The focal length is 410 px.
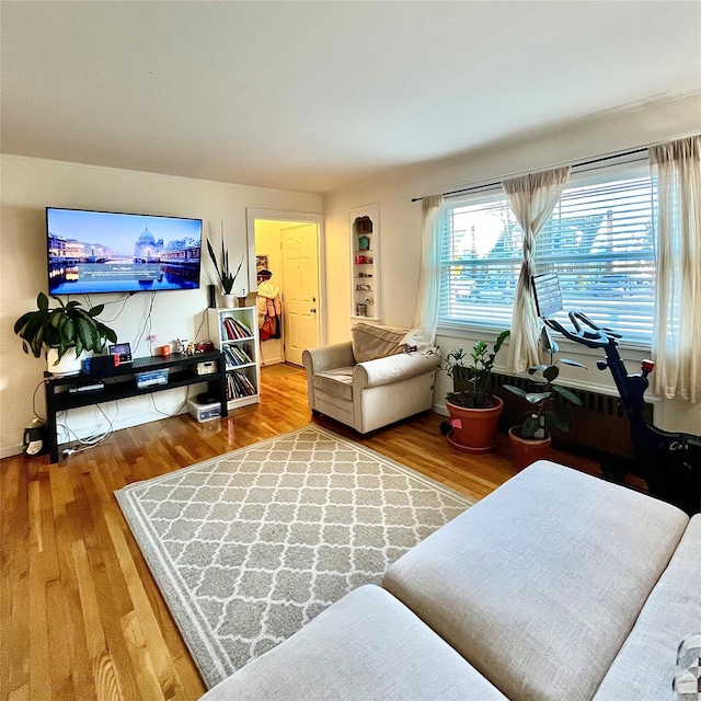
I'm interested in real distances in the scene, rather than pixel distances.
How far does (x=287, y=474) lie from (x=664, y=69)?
3142 millimetres

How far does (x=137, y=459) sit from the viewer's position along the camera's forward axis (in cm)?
314

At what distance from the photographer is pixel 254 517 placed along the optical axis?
2.34m

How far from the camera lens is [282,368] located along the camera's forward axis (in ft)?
19.9

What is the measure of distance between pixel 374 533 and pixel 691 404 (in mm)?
2106

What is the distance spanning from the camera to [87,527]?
2.29 meters

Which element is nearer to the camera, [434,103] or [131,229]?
[434,103]

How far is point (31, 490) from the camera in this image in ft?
8.87

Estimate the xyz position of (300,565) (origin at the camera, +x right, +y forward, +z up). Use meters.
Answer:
(-0.24, 1.96, -1.03)

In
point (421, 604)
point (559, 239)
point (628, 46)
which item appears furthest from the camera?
point (559, 239)

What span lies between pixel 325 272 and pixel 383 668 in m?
4.55

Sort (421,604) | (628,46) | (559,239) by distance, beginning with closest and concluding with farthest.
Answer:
1. (421,604)
2. (628,46)
3. (559,239)

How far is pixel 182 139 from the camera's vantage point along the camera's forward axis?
2.84 m

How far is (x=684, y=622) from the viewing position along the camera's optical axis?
101 centimetres

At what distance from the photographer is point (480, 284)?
356 centimetres

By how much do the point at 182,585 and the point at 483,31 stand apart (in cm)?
269

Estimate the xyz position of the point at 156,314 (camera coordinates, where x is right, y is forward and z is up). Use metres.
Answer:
(-1.87, 3.91, 0.34)

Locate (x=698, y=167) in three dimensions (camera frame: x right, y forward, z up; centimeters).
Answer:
(195, 229, 103)

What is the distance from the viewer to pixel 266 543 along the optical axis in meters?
2.12

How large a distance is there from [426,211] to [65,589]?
361cm

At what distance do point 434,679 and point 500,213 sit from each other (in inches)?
128

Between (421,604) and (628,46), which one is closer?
(421,604)

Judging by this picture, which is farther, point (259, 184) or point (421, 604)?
point (259, 184)
